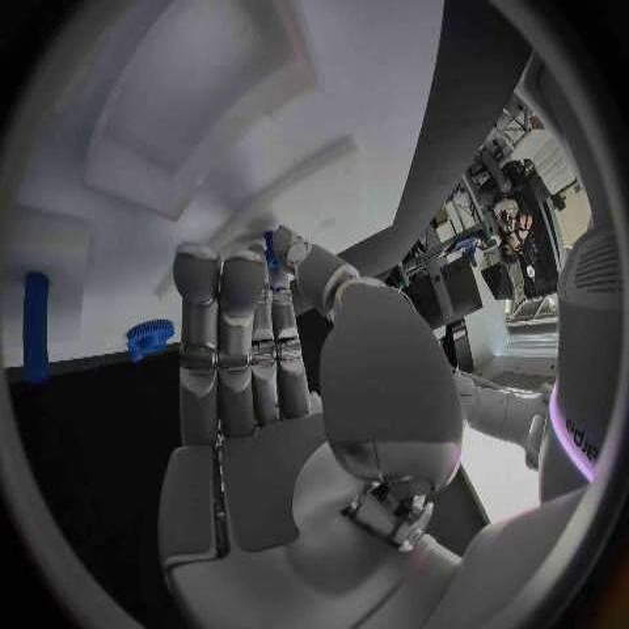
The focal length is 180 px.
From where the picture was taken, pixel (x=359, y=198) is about 5.3 in away.
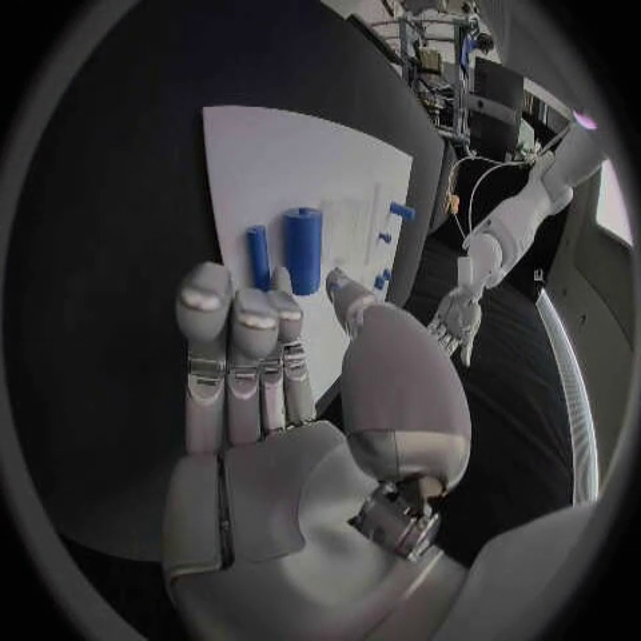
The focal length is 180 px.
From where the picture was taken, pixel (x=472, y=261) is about 12.6 in away.
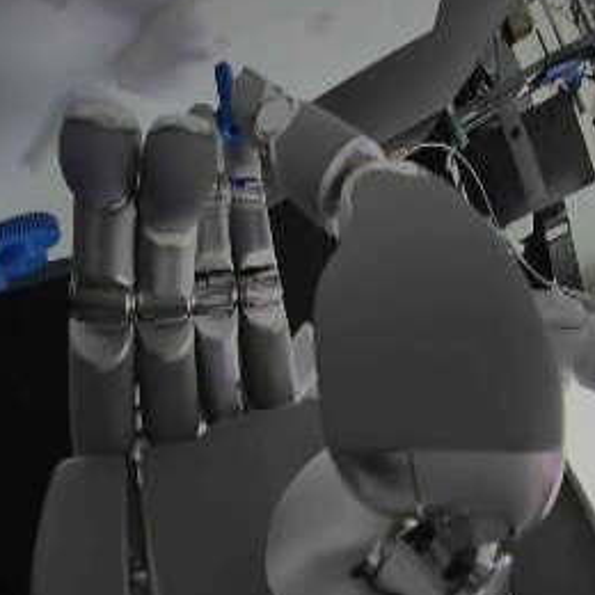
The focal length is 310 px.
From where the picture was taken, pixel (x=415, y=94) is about 14.0 in away.
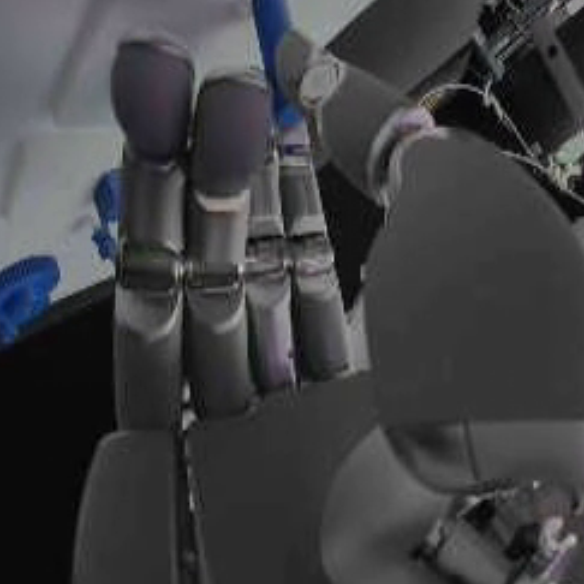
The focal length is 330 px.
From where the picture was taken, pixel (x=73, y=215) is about 7.3 in away.
